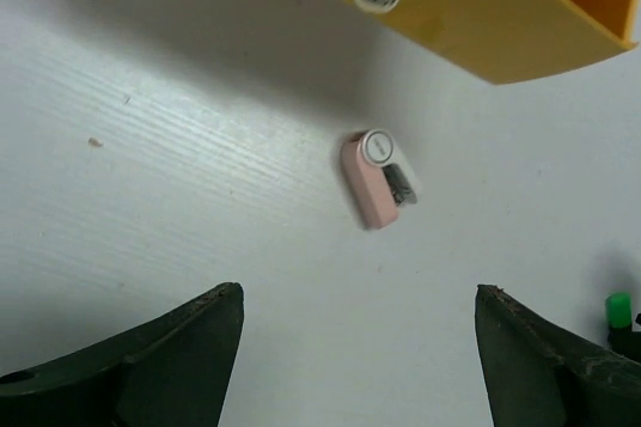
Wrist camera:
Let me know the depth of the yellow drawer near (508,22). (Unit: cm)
approx. 19.7 cm
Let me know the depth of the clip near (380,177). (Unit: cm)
approx. 31.9 cm
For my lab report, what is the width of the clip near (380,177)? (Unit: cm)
approx. 4.3 cm
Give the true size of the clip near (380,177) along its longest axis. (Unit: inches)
approx. 2.4 in
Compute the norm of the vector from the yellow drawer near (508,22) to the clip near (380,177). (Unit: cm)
approx. 14.1 cm
